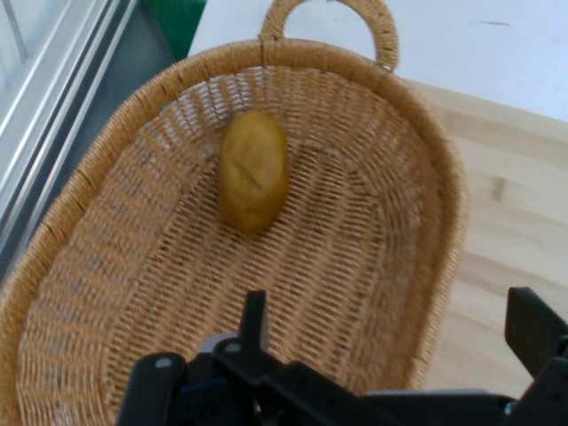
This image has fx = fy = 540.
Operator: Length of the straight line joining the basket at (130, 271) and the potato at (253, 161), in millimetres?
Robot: roughly 127 mm
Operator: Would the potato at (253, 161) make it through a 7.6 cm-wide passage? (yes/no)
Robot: yes
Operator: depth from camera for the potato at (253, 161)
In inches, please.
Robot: Roughly 15.0 in from the viewpoint.
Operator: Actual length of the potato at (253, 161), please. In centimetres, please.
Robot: I'd put the potato at (253, 161) at 9.1 cm.
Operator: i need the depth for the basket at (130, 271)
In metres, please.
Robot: It's about 0.410 m away.
